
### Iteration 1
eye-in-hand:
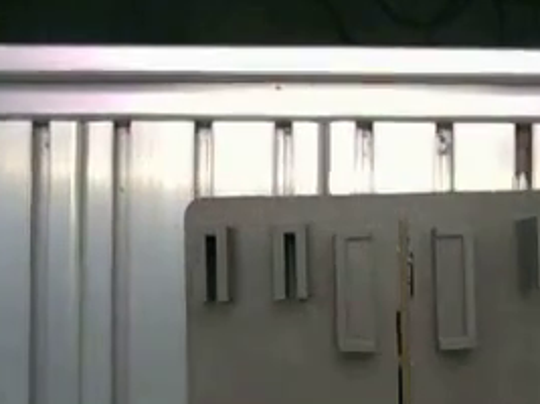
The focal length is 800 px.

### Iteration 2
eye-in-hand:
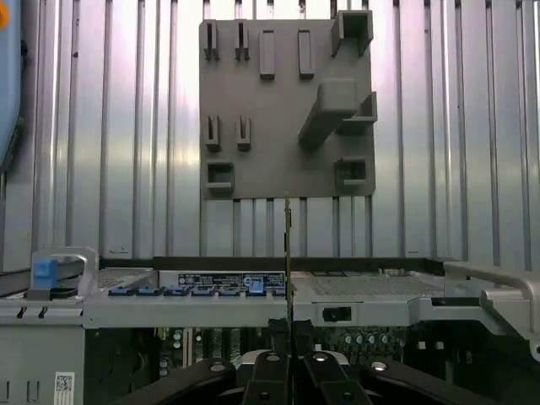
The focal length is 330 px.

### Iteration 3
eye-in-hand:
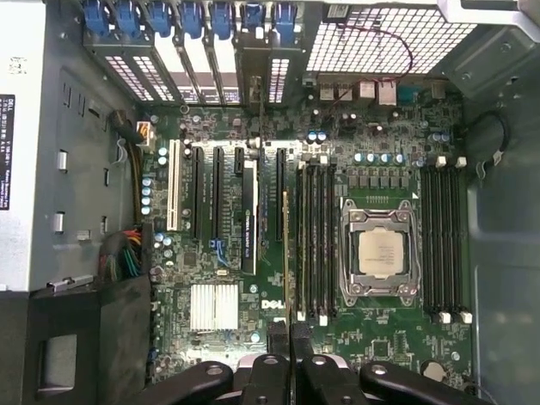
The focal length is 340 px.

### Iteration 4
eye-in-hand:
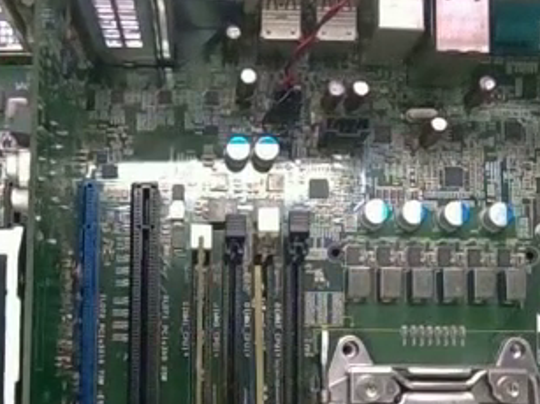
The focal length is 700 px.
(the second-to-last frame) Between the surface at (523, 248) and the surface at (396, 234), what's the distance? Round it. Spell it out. ten centimetres
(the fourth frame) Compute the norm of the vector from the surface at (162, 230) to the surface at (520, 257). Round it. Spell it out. twelve centimetres
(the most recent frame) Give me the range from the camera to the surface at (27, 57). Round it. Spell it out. twenty-three centimetres
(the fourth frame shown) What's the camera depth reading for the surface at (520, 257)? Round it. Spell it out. twenty-four centimetres
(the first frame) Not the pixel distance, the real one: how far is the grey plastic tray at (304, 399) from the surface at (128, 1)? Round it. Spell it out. one hundred centimetres
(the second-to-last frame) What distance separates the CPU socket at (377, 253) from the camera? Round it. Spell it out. thirty-two centimetres
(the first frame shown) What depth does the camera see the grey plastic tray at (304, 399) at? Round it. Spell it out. thirty-eight centimetres
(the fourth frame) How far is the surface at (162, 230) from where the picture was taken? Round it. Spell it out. twenty-three centimetres
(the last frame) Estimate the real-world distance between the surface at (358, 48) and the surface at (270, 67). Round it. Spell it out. three centimetres
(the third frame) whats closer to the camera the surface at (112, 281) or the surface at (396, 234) the surface at (112, 281)
